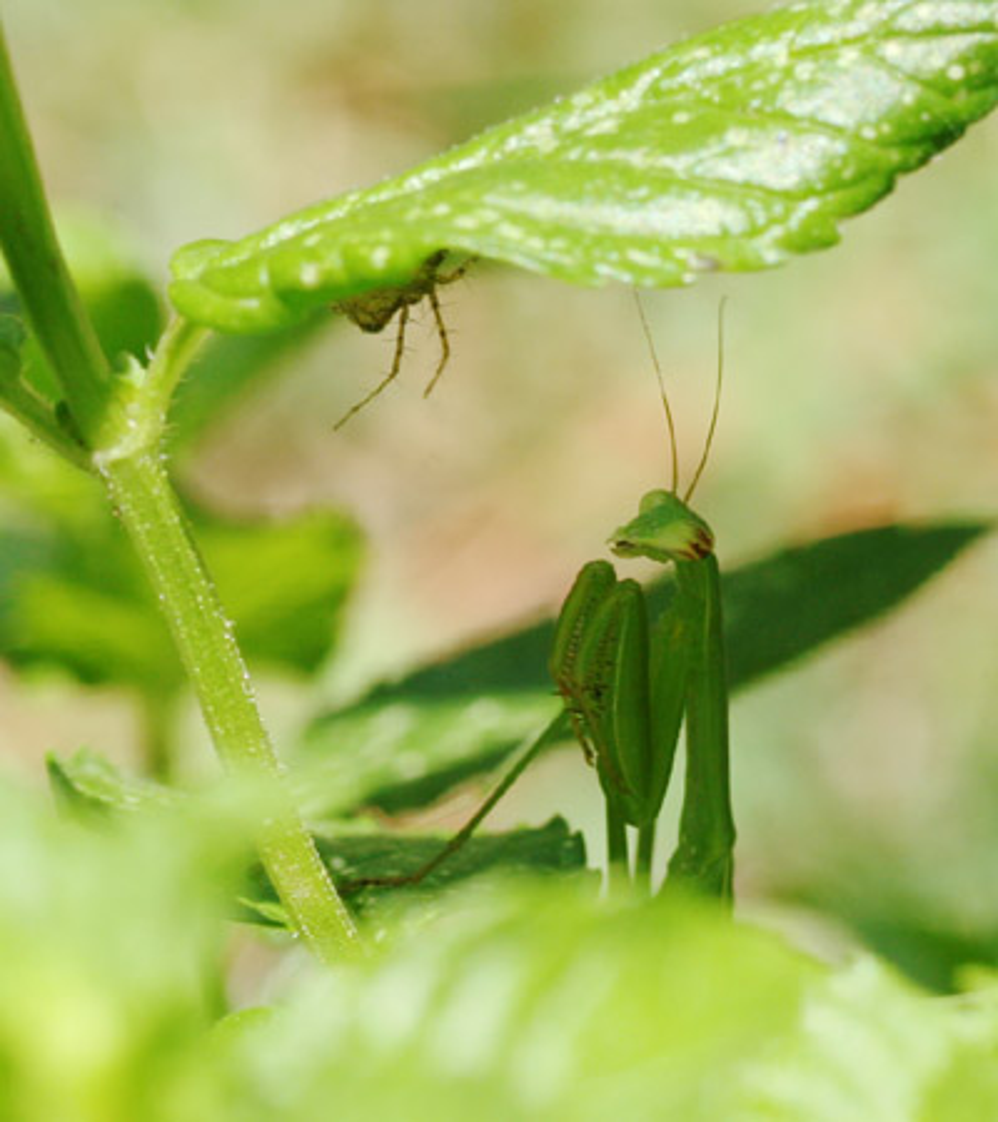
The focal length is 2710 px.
Point (150, 739) is at a depth of 21.7cm.
Along the camera's viewing axis, the green praying mantis seen at (647, 691) is 16.7cm out.
The green leaf seen at (520, 689) lies at roughly 18.4cm from the camera.
The hanging spider seen at (400, 305) sits 14.2cm from the camera.
Measured from the camera, the farther of point (111, 612) and point (387, 776) is point (111, 612).
The scene depth at point (280, 312) is 12.7cm.
The vector from the hanging spider seen at (400, 305) to the green praying mantis seen at (647, 691) has a length of 3.6cm.
